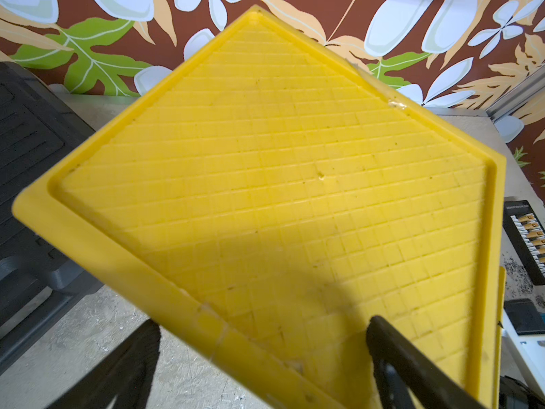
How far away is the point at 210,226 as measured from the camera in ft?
0.320

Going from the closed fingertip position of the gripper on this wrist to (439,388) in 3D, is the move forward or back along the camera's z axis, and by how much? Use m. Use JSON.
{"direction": "back", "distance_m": 0.034}

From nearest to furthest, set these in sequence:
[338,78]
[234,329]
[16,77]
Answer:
[234,329]
[338,78]
[16,77]

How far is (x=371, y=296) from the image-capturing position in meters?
0.102

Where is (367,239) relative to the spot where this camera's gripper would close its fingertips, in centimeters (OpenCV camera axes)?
(4.8, -3.3, 1.7)

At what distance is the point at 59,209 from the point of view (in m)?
0.085

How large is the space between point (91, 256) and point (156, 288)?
0.089 ft

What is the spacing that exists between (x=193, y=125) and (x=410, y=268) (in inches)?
4.97

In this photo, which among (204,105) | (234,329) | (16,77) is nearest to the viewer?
(234,329)

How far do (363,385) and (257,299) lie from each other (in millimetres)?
49

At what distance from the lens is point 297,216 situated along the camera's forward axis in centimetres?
11.0

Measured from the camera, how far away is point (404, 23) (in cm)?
37.0

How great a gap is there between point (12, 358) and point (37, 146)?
0.192m

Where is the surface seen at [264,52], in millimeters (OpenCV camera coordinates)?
(-6, -93, 150)

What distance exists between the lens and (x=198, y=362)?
264mm

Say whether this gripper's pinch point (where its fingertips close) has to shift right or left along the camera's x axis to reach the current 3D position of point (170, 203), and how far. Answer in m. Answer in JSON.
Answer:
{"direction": "left", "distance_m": 0.042}

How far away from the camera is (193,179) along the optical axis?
0.105 metres

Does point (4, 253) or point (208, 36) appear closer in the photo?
point (4, 253)

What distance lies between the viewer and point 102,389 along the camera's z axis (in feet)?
0.204

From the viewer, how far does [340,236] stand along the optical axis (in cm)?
11.0

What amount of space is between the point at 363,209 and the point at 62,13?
1.392 ft

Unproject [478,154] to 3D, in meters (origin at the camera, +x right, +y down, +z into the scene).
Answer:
(0.134, -0.031, 0.152)

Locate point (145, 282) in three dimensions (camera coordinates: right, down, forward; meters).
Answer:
(-0.045, 0.026, 0.080)

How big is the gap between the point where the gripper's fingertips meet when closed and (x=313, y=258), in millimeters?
34

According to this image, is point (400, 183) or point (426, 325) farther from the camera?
point (400, 183)

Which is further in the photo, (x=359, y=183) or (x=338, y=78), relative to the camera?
(x=338, y=78)
